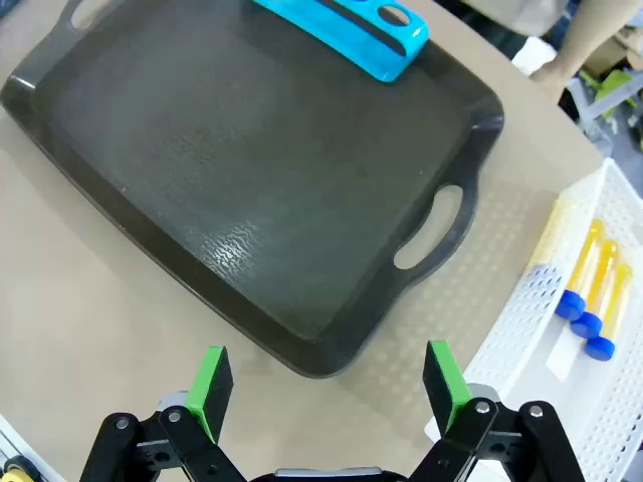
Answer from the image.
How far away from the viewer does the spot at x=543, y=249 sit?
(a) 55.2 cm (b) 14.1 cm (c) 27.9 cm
(c)
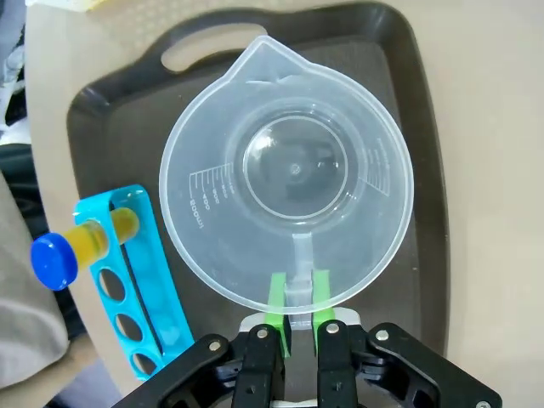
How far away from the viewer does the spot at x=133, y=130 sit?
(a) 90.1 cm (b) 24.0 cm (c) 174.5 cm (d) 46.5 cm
(b)
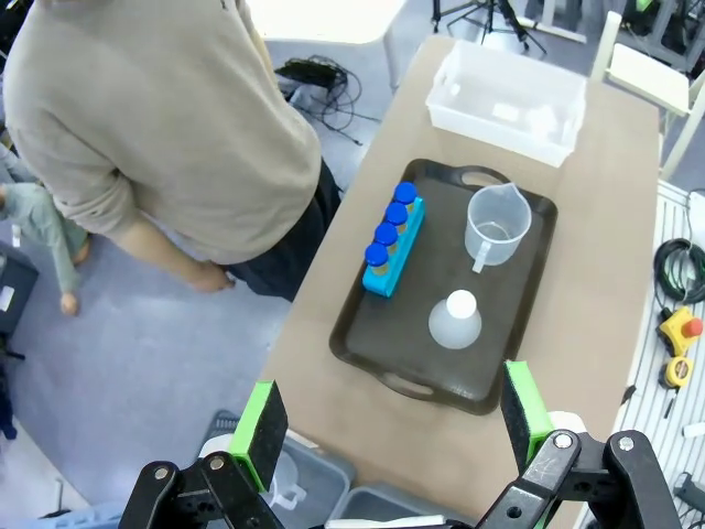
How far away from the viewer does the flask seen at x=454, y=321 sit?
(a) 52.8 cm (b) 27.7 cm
(a)
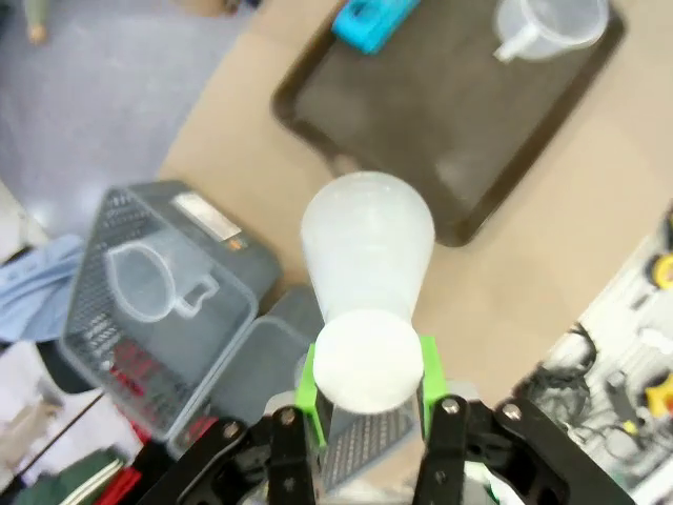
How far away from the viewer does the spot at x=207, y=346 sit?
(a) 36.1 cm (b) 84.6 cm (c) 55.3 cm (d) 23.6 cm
(c)
